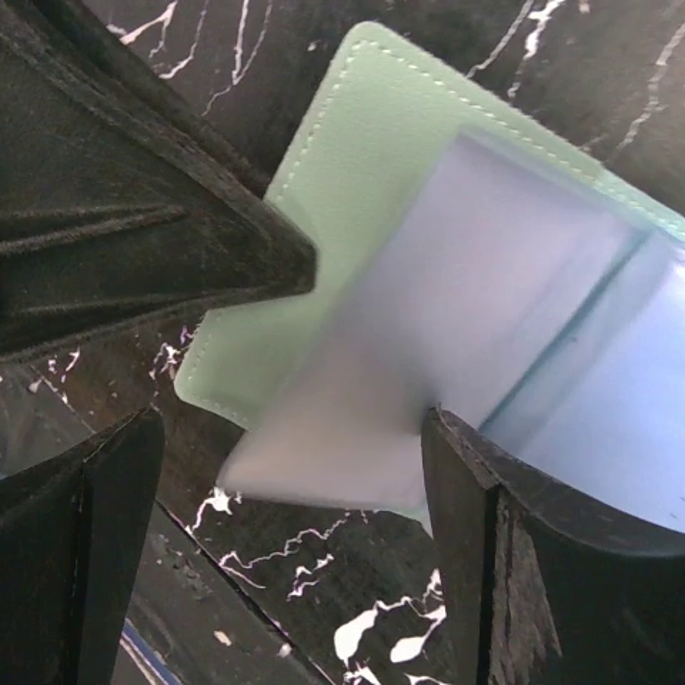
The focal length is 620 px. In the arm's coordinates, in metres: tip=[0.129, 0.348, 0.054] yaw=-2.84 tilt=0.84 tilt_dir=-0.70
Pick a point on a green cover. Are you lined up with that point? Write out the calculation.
Green cover: at (384, 150)
Spot straight below the gripper: (359, 386)
Error right in the picture: about 0.021 m
Error up in the picture: about 0.061 m
Picture right, in the arm's axes = (cos(yaw), sin(yaw)) = (cos(-2.84), sin(-2.84)) = (-0.955, -0.297)
Picture up, in the arm's axes = (-sin(yaw), cos(yaw)) = (0.297, -0.955)
Move = error right * picture right + error up * picture up = 0.021 * (-0.955, -0.297) + 0.061 * (0.297, -0.955) = (-0.002, -0.064) m
Goal = tip + move = (0.129, 0.348) + (-0.002, -0.064) = (0.127, 0.284) m
Distance to move = sqrt((-0.002)^2 + (-0.064)^2) = 0.064 m
Lined up (within 0.02 m)? 0.064 >= 0.02, so no
